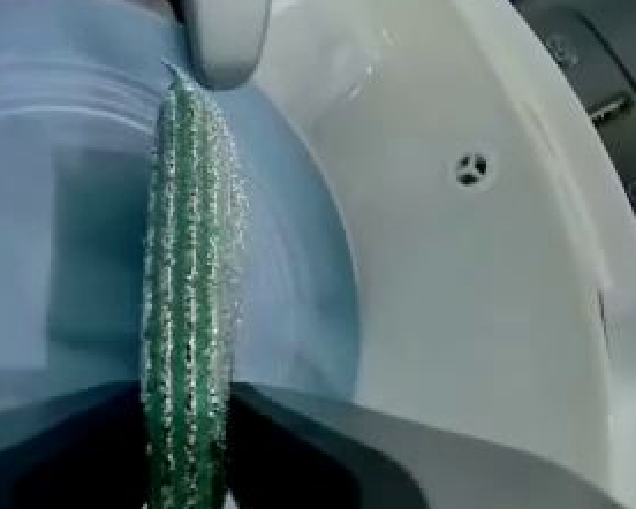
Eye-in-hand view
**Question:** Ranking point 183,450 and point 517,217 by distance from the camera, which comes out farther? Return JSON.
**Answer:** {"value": "point 517,217"}

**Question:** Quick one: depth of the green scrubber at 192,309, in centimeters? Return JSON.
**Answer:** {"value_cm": 8.0}

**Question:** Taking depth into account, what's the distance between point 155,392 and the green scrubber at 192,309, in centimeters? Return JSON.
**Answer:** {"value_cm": 2.3}

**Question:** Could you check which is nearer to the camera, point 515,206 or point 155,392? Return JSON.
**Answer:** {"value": "point 155,392"}

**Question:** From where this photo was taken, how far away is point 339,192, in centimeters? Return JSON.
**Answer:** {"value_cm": 22.0}

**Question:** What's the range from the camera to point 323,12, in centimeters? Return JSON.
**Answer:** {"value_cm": 18.7}

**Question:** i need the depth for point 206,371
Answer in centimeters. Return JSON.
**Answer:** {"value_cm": 8.0}

